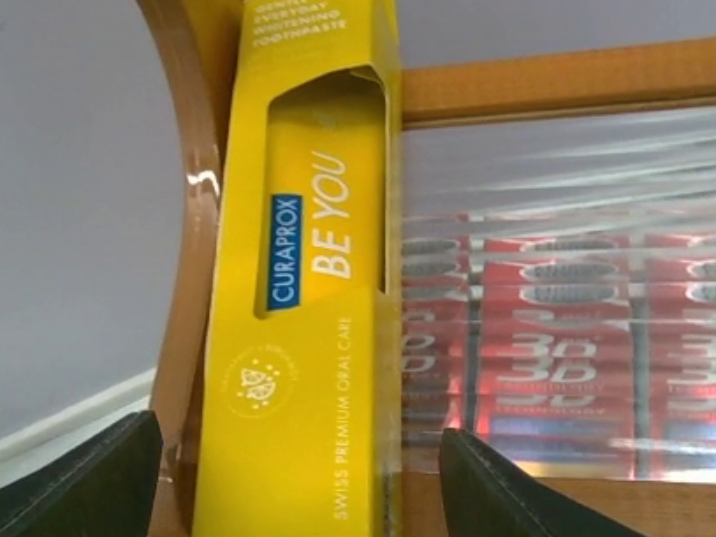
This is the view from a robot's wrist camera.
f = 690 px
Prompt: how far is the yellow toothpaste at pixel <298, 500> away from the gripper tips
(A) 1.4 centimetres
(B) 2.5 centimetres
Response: (A) 1.4 centimetres

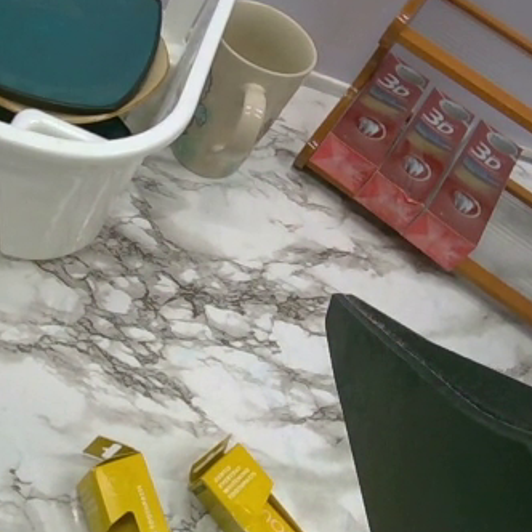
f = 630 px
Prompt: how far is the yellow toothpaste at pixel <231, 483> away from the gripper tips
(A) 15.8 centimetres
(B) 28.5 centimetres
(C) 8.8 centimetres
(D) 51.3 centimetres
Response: (B) 28.5 centimetres

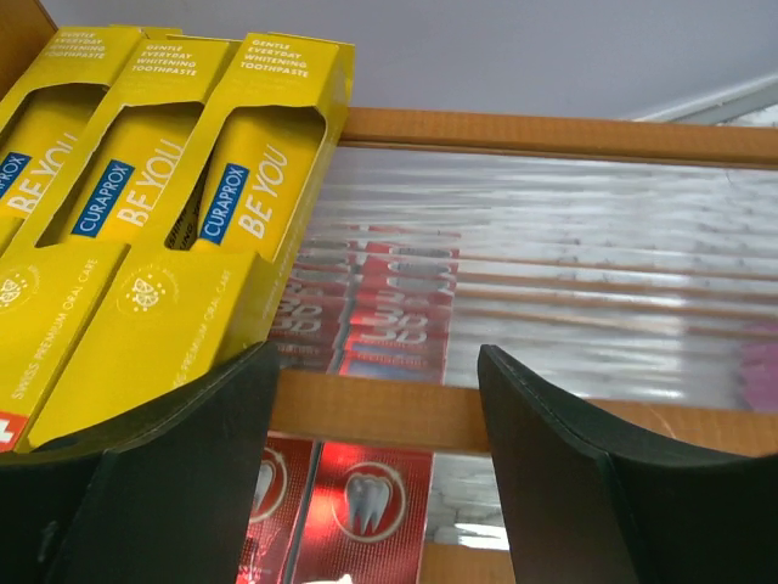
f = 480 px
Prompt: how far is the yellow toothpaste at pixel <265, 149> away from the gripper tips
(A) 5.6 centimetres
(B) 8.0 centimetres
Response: (B) 8.0 centimetres

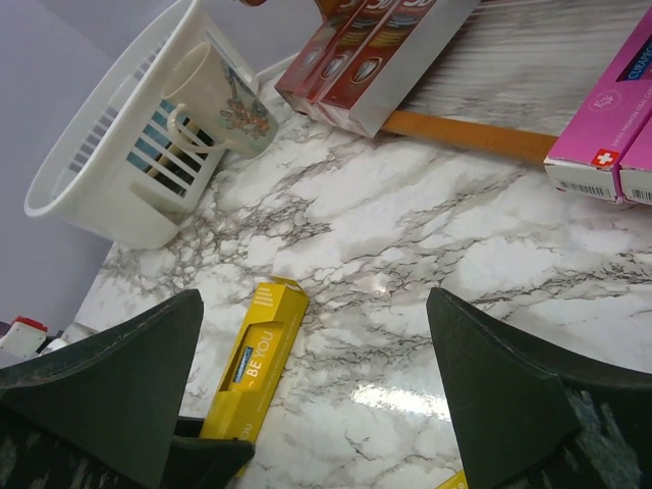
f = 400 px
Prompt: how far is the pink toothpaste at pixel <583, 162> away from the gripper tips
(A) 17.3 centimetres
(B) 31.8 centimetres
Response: (A) 17.3 centimetres

